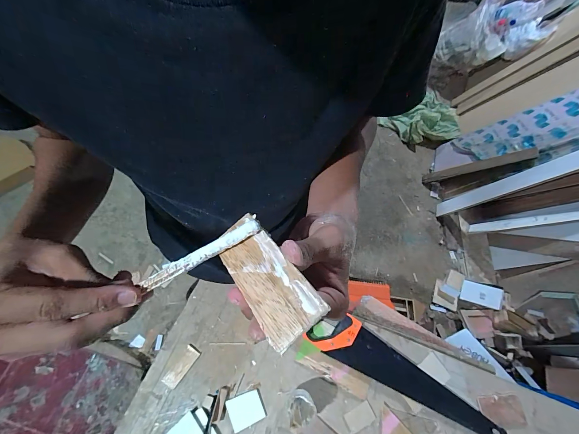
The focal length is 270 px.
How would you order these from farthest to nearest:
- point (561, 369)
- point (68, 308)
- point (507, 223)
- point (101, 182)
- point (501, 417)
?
1. point (507, 223)
2. point (561, 369)
3. point (501, 417)
4. point (101, 182)
5. point (68, 308)

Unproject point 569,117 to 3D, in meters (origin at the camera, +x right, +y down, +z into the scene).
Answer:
(1.272, -0.454, 1.244)

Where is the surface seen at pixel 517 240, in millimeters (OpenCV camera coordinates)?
(1265, 131, 1520)

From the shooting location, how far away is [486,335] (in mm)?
1336

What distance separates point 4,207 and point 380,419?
78.52 inches

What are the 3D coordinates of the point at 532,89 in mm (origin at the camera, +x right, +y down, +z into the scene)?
(1305, -687, 1470)

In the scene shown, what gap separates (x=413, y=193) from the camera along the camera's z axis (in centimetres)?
171.3

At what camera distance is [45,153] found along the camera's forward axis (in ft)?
1.091

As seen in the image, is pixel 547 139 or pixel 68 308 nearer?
pixel 68 308

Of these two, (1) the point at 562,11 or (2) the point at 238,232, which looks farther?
(1) the point at 562,11

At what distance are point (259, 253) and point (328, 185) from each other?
6.37 inches

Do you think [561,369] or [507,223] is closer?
[561,369]

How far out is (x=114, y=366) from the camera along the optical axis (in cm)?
113.2

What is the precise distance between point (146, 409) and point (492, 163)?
180.8 cm

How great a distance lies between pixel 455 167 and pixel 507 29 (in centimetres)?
86.1

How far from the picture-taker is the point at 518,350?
4.377 feet

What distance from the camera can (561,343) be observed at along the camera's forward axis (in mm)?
1254

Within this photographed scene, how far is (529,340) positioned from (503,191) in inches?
29.07

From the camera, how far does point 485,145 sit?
1.542 metres

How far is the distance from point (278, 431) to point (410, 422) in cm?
30.3

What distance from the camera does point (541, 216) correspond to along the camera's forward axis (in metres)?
1.324

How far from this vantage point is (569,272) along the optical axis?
1277mm

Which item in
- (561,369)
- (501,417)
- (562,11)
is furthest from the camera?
(562,11)
